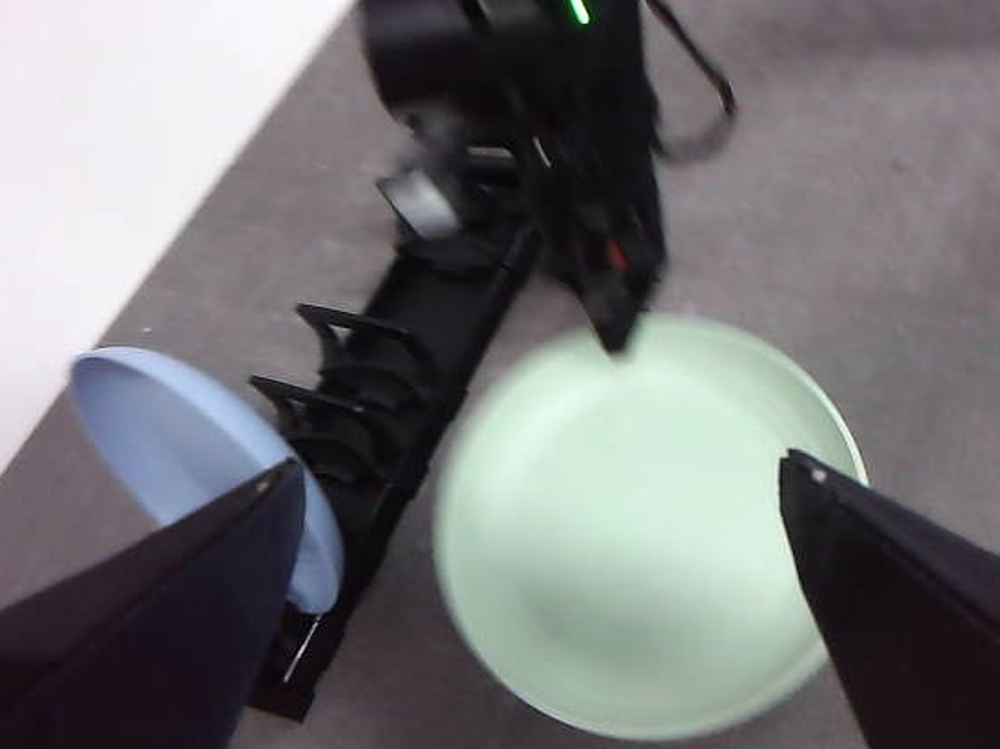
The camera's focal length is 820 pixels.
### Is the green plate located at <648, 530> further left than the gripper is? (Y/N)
N

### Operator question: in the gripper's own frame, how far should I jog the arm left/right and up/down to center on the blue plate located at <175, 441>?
left: 0.227 m, down: 0.179 m

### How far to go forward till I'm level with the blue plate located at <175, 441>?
about 0.334 m

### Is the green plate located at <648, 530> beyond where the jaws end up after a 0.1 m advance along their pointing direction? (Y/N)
Y

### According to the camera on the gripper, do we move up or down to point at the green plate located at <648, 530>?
down

